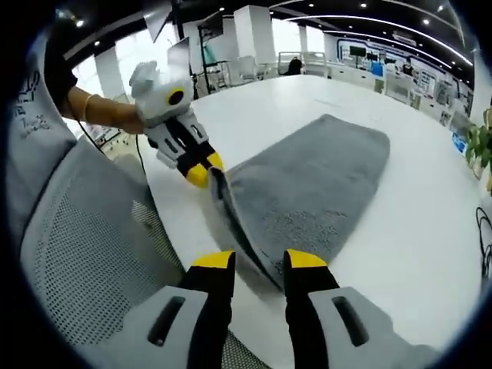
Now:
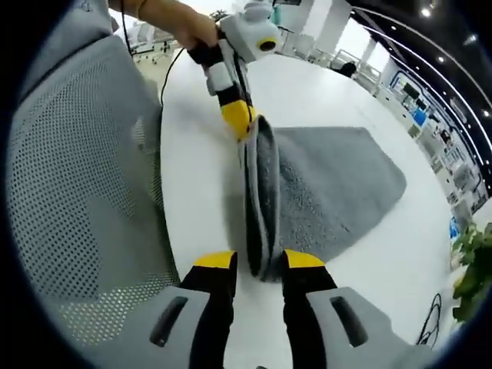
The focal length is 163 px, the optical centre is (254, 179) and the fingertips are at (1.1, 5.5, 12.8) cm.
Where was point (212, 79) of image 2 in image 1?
[166, 157]
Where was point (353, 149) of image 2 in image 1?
[323, 139]
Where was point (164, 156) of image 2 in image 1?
[167, 225]
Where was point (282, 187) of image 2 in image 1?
[267, 212]
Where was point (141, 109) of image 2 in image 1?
[131, 194]
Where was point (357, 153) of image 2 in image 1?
[328, 140]
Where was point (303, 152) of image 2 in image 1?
[275, 170]
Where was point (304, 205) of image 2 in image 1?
[293, 216]
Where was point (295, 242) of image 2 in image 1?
[299, 247]
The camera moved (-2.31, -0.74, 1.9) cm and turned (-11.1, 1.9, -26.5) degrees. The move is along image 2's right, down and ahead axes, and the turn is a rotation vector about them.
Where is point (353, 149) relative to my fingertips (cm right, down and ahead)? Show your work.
In image 1: (323, 139)
Lens distortion: too large to triangulate
Depth: about 26.2 cm
Right of the camera: about 18.4 cm
Down from the camera: about -5.7 cm
From the fingertips = (right, down, depth) - fingertips = (18.4, -5.7, 26.2) - (1.1, 5.5, 12.8) = (17.3, -11.2, 13.4) cm
Between the fingers? no
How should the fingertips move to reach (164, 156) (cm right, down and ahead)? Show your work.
In image 1: (167, 225)
Lens distortion: too large to triangulate
Depth: about 17.1 cm
Right of the camera: about -10.7 cm
Down from the camera: about -2.8 cm
From the fingertips = (right, down, depth) - fingertips = (-10.7, -2.8, 17.1) - (1.1, 5.5, 12.8) = (-11.8, -8.3, 4.3) cm
Between the fingers? no
